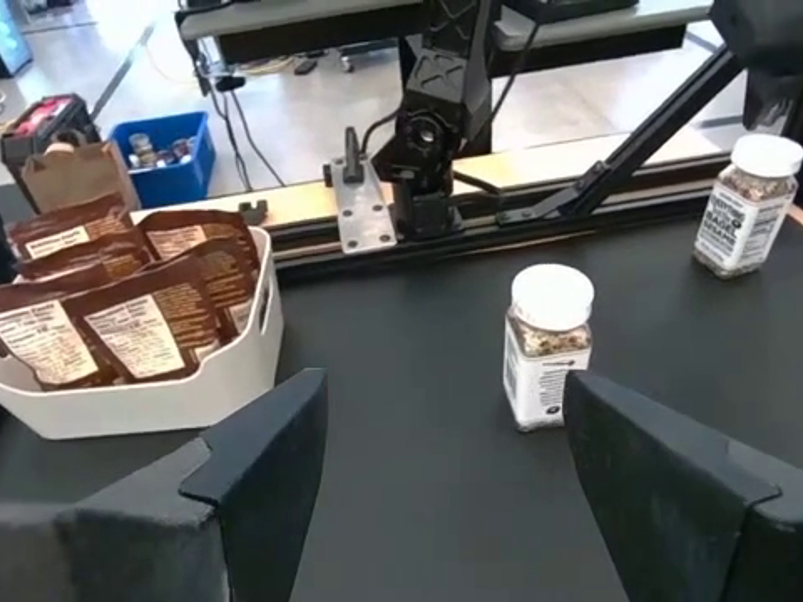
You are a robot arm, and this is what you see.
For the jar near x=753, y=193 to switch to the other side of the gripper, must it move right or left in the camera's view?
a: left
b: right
a

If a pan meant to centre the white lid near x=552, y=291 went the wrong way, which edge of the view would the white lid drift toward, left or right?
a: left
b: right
b

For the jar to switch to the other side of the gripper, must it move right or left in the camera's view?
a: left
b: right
a

